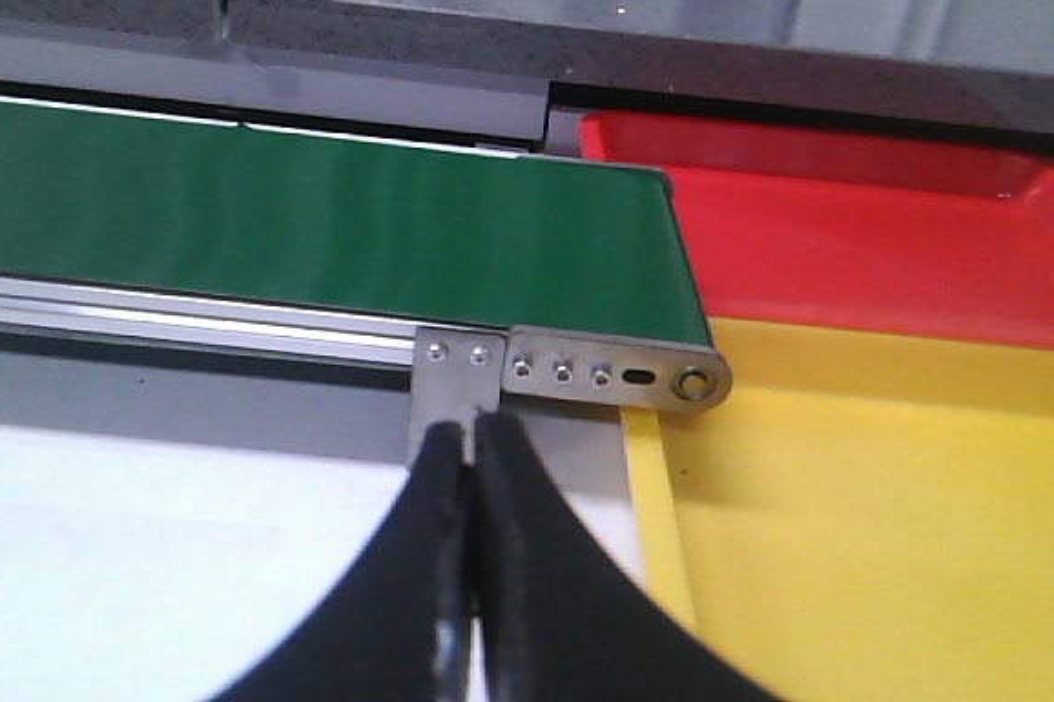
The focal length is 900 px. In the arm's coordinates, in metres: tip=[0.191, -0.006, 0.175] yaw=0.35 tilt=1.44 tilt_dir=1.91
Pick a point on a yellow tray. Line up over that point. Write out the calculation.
Yellow tray: at (874, 522)
Where the gripper would land: below the picture
Offset right in the picture ≈ 0.163 m
Offset up in the picture ≈ 0.169 m
Picture right, in the arm's axes = (cos(yaw), sin(yaw)) = (cos(0.35), sin(0.35)) = (0.939, 0.343)
Picture up, in the arm's axes = (-sin(yaw), cos(yaw)) = (-0.343, 0.939)
Move = offset right · picture right + offset up · picture up = 0.163 · (0.939, 0.343) + 0.169 · (-0.343, 0.939) = (0.095, 0.215) m
Target = tip + move = (0.191, -0.006) + (0.095, 0.215) = (0.286, 0.209) m
Distance to move = √(0.095² + 0.215²) = 0.235 m
Lined up to begin with (within 0.02 m)? 0.235 ≥ 0.02, so no
